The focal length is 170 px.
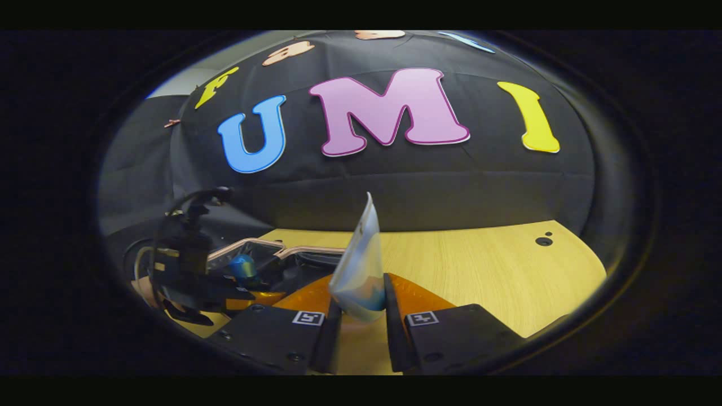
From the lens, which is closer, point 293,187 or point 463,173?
point 463,173

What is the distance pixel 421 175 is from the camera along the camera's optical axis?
411 millimetres

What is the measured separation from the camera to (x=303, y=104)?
35.0 centimetres

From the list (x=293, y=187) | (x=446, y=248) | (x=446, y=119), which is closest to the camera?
(x=446, y=119)

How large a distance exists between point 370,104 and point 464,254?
475 mm

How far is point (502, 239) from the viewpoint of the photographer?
35.3 centimetres

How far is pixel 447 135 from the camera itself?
32.6 cm

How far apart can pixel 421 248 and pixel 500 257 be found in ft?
0.738

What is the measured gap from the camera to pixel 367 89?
0.300 metres

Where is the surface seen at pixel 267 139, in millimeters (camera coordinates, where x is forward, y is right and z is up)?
(428, -302, 282)

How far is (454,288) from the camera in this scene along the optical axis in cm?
26.1

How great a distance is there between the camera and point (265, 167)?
0.492 meters

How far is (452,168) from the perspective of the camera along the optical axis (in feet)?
1.232

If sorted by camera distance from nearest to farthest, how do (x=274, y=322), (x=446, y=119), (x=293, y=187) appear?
(x=274, y=322) → (x=446, y=119) → (x=293, y=187)

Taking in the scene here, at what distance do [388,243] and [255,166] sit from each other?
541mm

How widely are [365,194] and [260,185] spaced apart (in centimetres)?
39.3

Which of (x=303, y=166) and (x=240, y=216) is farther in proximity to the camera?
(x=240, y=216)

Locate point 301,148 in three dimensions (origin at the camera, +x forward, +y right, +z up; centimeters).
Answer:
(43.3, -17.3, 22.5)

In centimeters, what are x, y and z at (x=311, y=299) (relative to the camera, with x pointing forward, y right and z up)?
(9.4, -3.2, -6.0)

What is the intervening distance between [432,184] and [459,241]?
0.628 ft

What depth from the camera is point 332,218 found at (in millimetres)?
584

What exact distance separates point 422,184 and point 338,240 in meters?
0.363

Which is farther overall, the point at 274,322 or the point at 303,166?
the point at 303,166
